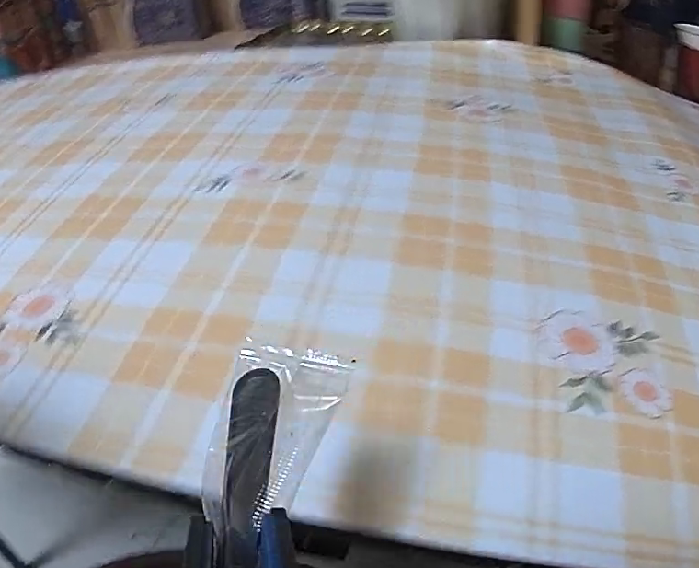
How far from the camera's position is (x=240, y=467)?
0.122 m

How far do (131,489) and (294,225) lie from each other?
17.2cm

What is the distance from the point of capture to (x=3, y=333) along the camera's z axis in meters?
0.248

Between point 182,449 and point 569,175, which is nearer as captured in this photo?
point 182,449

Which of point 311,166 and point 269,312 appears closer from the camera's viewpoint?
point 269,312

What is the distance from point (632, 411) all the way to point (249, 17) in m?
0.840

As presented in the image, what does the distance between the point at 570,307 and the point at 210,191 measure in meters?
0.223

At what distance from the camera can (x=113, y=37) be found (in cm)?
84.8

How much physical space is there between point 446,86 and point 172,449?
43.4 centimetres

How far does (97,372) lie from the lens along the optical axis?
0.227 meters

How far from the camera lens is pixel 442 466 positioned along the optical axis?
0.192m

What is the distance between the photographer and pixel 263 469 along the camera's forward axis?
0.405 feet

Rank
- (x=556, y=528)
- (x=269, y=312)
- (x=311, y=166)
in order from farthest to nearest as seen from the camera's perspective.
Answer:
(x=311, y=166) > (x=269, y=312) > (x=556, y=528)

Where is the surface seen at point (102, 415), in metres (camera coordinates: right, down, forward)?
(-0.098, 0.051, 0.207)

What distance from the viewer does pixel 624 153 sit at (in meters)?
0.417

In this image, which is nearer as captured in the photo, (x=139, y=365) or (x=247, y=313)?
(x=139, y=365)

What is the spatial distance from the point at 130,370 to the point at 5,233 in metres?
0.183

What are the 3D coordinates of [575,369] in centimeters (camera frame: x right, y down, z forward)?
(9.9, 3.2, 23.0)

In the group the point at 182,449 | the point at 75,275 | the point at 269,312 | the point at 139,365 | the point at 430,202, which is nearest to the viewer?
the point at 182,449

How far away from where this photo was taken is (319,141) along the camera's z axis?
0.407 metres

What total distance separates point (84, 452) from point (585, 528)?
188 mm

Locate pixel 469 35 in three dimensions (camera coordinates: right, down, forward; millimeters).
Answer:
(156, -305, 638)

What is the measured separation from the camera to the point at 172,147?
0.411 meters
